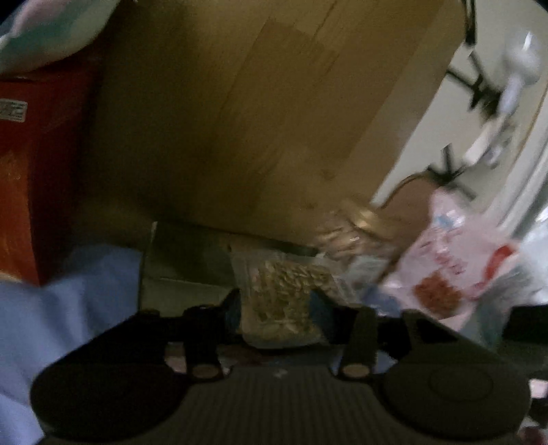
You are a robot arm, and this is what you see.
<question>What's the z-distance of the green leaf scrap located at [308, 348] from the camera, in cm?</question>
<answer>No green leaf scrap visible.</answer>
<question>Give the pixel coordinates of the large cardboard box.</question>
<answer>[260, 113]</answer>
